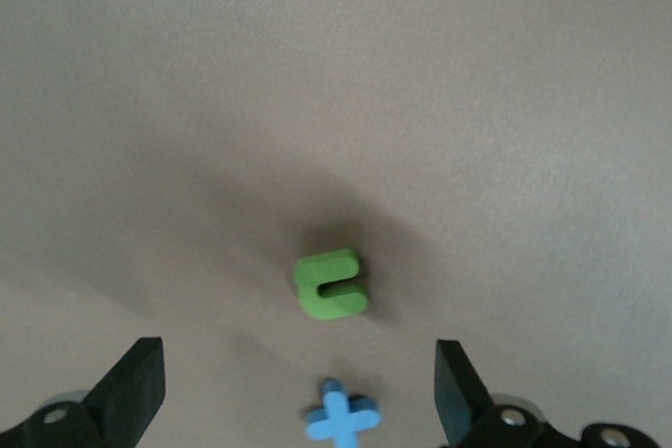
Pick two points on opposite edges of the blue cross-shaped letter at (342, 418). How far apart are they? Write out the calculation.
True span ≈ 2.0 cm
Edges: (331, 440), (355, 395)
Span in the image = √((355 − 331)² + (440 − 395)²) = 51 px
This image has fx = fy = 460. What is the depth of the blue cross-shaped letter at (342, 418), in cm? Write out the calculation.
Depth = focal length × true span / span in the image = 460 × 2.0 / 51 = 18.0 cm
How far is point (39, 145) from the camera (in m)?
0.17
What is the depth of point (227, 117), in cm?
16.3
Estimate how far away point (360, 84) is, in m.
0.16
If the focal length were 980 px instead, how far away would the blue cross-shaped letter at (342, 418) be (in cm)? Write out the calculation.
Depth = focal length × true span / span in the image = 980 × 2.0 / 51 = 38.4 cm
